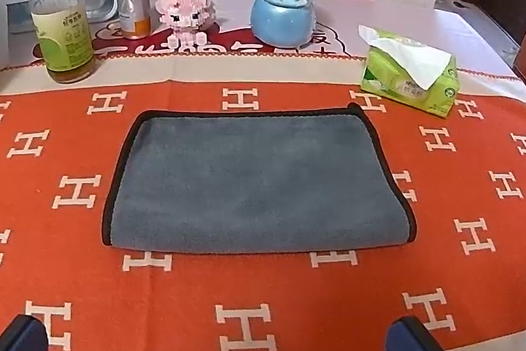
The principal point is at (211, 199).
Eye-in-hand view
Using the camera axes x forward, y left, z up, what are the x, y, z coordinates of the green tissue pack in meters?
(0.482, -0.232, 0.167)
